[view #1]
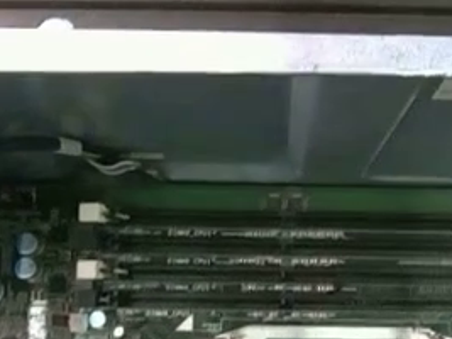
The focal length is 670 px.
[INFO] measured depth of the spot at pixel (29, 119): 192 mm.
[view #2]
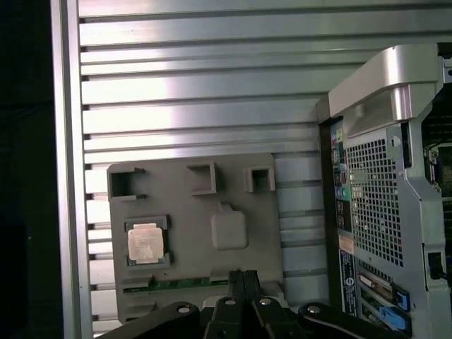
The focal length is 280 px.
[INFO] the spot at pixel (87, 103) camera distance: 373 mm.
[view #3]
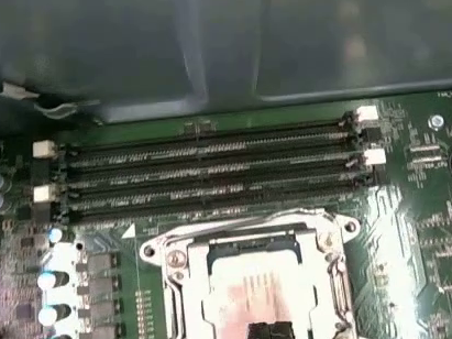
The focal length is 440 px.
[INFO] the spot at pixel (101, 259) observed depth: 198 mm.
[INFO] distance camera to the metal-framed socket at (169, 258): 199 mm.
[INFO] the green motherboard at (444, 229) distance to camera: 206 mm.
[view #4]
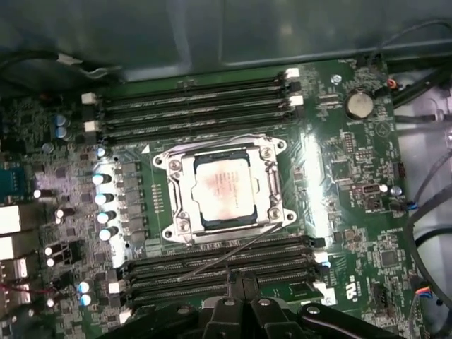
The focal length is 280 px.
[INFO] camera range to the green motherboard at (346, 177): 223 mm.
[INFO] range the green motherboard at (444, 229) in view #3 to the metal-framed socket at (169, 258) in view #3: 132 mm.
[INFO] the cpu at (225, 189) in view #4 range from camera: 210 mm.
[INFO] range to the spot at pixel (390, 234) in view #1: 248 mm.
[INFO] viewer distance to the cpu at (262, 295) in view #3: 193 mm.
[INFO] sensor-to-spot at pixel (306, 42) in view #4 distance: 194 mm.
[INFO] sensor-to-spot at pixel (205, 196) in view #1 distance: 258 mm.
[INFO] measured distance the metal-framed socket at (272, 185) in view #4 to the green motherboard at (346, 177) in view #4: 62 mm.
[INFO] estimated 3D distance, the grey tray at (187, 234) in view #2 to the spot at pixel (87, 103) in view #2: 220 mm.
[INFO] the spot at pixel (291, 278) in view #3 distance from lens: 194 mm.
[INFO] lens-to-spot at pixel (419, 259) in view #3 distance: 203 mm.
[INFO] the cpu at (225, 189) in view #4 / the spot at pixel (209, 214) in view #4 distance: 22 mm.
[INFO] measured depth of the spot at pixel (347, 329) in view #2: 96 mm.
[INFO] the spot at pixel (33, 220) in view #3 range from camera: 209 mm.
